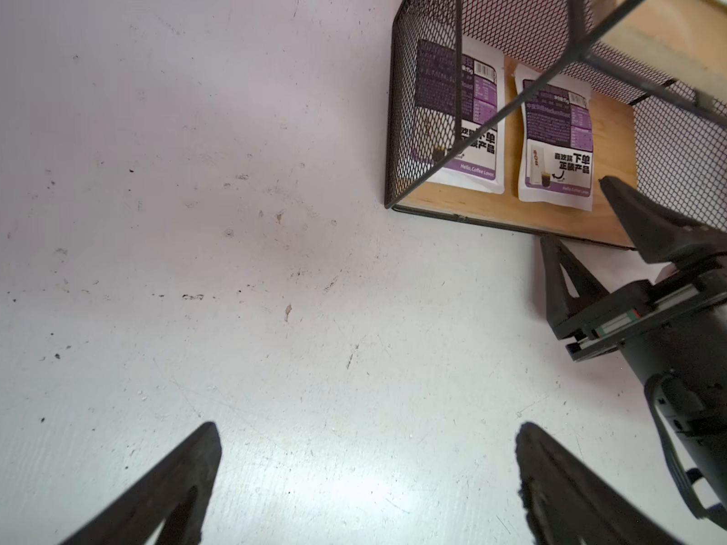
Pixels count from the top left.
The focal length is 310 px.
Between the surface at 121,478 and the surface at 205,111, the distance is 22 centimeters.
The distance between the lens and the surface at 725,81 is 11 centimeters.
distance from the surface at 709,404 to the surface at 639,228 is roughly 11 centimeters
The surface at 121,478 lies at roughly 18 centimeters from the camera.
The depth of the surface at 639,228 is 21 centimeters.
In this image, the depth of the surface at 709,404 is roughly 18 centimeters.
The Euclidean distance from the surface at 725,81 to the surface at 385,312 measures 20 centimeters.
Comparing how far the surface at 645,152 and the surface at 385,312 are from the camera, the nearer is the surface at 385,312.
